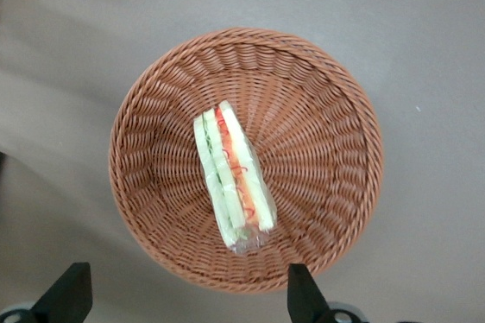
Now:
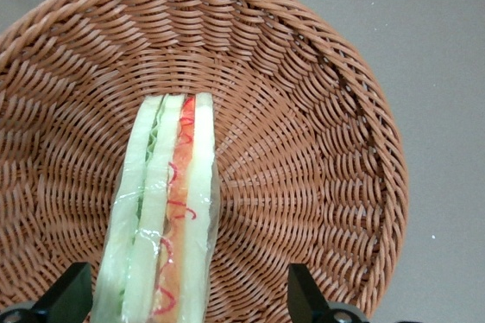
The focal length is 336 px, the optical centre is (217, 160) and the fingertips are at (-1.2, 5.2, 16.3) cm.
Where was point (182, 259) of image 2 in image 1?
[248, 191]
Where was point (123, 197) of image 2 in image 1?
[209, 176]
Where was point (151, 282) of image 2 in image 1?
[240, 208]
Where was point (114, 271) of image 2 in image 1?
[221, 210]
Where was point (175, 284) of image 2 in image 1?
[250, 203]
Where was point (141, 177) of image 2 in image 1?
[212, 163]
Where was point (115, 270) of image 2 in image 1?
[221, 210]
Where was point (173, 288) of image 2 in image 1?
[251, 205]
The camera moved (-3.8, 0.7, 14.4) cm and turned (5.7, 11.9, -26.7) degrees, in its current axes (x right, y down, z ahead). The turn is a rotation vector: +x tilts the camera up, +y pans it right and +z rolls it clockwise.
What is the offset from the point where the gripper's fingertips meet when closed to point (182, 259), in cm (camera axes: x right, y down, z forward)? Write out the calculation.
Same point in image 1: (248, 191)
Lens distortion: small
With the camera's turn undone = (248, 191) rotated by (-5.7, -11.9, 26.7) degrees = (155, 219)
Disparity in y = 219 - 259 = -40 px
Pixels from centre = 219 - 160 = 59 px
Depth = (focal length * move down - pixels from centre * move ahead) / disparity = (336 * 0.7 - 59 * 14.4) / (-40) = (235.2 - 849.6) / (-40) = -614.4 / (-40) = 15.4 cm
Right of the camera = (x - centre x) * depth / focal length = (182 - 217) * 15.4 / 336 = -1.6 cm
Down from the camera = (y - centre y) * depth / focal length = (259 - 160) * 15.4 / 336 = 4.5 cm
From the fingertips = (right, down, depth) - fingertips = (-1.6, 4.5, 15.4) - (-1.2, 5.2, 16.3) = (-0.4, -0.7, -0.9) cm
Between the fingers? yes
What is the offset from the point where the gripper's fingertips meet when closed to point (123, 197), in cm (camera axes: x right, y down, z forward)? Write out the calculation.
Same point in image 1: (209, 176)
Lens distortion: small
With the camera's turn undone = (209, 176) rotated by (-5.7, -11.9, 26.7) degrees = (125, 188)
Disparity in y = 188 - 197 = -9 px, too small to triangulate
Depth ≈ 17.5 cm
Right of the camera = (x - centre x) * depth / focal length = (123 - 217) * 17.5 / 336 = -4.9 cm
Down from the camera = (y - centre y) * depth / focal length = (197 - 160) * 17.5 / 336 = 1.9 cm
From the fingertips = (right, down, depth) - fingertips = (-4.9, 1.9, 17.5) - (-1.2, 5.2, 16.3) = (-3.7, -3.3, 1.2) cm
Between the fingers? no
